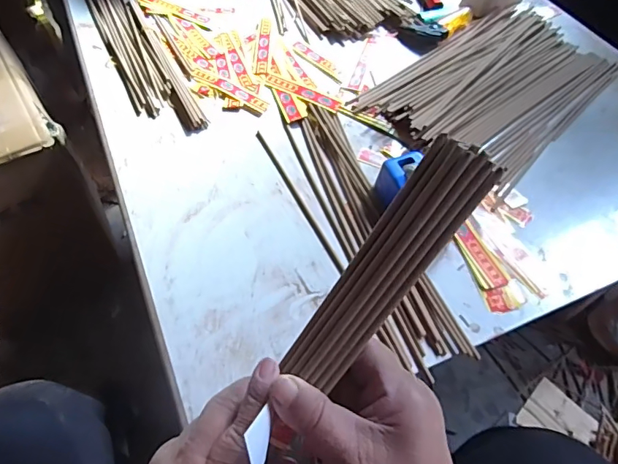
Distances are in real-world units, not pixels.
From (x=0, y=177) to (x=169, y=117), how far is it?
0.826 feet

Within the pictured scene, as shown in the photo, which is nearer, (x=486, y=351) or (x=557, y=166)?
(x=557, y=166)

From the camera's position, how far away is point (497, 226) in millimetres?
559

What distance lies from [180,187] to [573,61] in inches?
24.27

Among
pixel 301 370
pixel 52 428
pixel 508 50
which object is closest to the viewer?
pixel 301 370

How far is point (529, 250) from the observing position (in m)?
0.548

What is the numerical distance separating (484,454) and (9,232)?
717 mm

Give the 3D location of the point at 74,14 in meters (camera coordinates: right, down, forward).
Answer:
(-0.388, -0.359, 0.707)

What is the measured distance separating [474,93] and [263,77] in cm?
29.3

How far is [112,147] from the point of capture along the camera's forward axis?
0.562 m

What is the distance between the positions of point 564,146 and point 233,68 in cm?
46.2

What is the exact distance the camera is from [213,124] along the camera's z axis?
23.71 inches

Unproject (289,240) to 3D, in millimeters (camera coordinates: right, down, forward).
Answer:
(-24, 7, 521)

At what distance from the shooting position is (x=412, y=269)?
0.239 metres

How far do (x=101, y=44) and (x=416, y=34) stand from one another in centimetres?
49.3

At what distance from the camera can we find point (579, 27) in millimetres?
776

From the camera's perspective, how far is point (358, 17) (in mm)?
725

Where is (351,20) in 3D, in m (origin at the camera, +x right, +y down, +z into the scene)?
(0.066, -0.338, 0.722)

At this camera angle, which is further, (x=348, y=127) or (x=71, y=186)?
(x=71, y=186)

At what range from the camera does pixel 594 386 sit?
36.25 inches

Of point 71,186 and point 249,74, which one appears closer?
point 249,74

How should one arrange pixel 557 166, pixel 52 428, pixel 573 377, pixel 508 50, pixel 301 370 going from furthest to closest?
pixel 573 377
pixel 508 50
pixel 557 166
pixel 52 428
pixel 301 370

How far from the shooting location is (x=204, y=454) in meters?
0.242
